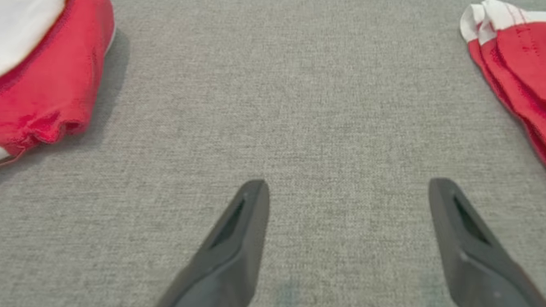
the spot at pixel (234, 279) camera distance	8 cm
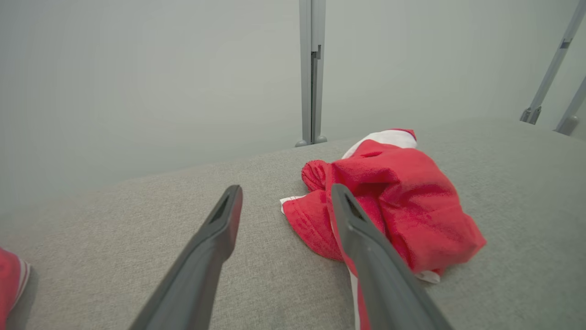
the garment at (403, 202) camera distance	13 cm
